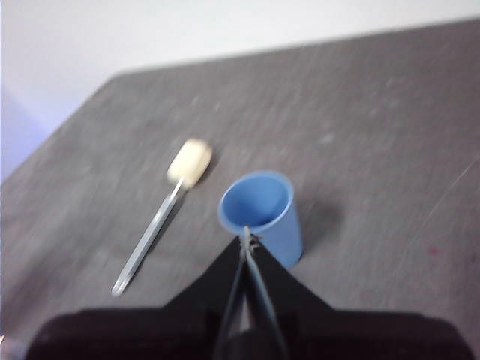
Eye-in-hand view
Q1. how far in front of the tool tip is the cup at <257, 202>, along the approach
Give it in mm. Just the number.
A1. 262

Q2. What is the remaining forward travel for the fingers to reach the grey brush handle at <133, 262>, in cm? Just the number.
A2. 30.8

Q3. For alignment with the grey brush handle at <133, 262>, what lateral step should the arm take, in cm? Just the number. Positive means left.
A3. +16.5

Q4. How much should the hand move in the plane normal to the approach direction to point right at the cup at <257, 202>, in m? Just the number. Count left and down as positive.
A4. (-0.015, +0.105)

